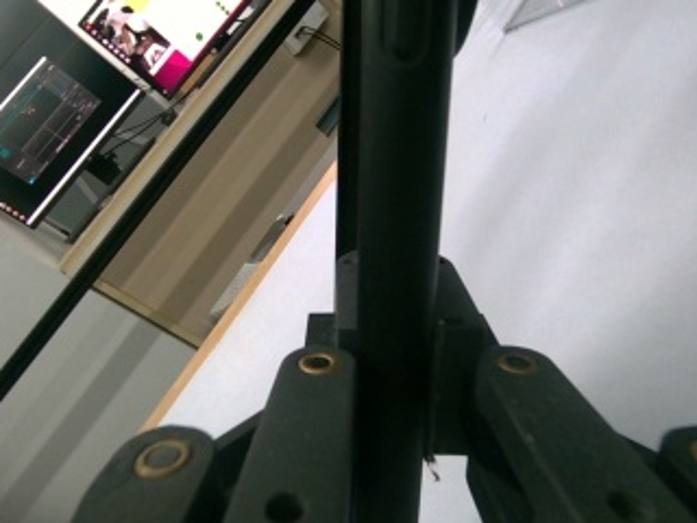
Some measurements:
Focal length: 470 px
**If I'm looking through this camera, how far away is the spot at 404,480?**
approximately 8.2 cm

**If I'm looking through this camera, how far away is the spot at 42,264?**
approximately 122.9 cm

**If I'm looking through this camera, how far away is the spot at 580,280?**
approximately 19.9 cm

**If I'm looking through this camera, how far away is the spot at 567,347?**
approximately 18.5 cm

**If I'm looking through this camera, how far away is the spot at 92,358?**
approximately 133.0 cm

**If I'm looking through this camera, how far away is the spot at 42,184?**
approximately 157.4 cm

